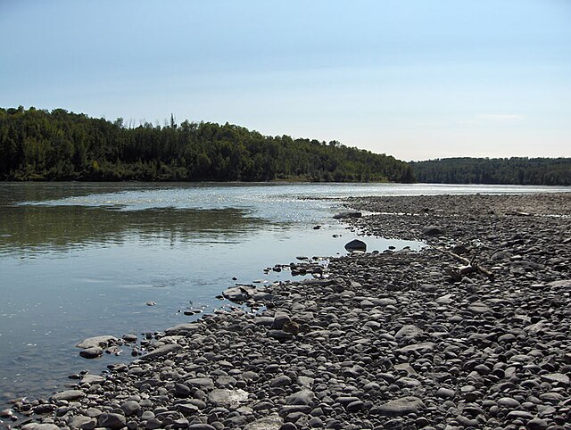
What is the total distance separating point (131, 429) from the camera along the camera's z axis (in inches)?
246

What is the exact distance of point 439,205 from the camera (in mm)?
50812

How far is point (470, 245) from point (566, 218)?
624 inches

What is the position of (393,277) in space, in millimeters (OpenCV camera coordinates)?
(3121, 1811, 14594)

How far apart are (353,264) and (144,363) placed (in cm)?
1003

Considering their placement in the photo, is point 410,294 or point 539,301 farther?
point 410,294

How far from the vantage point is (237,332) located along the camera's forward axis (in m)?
10.0

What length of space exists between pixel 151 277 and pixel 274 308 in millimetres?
5696

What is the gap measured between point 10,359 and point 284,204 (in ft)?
161

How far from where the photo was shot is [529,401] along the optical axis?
6.09 m

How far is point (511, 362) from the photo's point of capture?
7.32 m

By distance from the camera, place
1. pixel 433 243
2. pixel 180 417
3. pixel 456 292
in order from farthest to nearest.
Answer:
pixel 433 243 → pixel 456 292 → pixel 180 417

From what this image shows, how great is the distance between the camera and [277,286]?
1403cm

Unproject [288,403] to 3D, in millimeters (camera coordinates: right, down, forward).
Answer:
(41, 2486, 6680)

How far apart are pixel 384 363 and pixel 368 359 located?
30 centimetres

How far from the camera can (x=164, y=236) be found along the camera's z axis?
86.6 feet

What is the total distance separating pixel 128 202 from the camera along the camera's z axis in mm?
54188

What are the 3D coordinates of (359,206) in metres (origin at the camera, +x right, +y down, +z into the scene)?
(7.83, -0.89, 53.25)

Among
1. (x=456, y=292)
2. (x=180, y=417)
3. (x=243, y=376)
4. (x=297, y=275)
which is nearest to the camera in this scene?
(x=180, y=417)

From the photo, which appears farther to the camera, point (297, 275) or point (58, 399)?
point (297, 275)

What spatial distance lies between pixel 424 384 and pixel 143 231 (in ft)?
77.9

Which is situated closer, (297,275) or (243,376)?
(243,376)

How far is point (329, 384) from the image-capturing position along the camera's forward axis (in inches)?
284
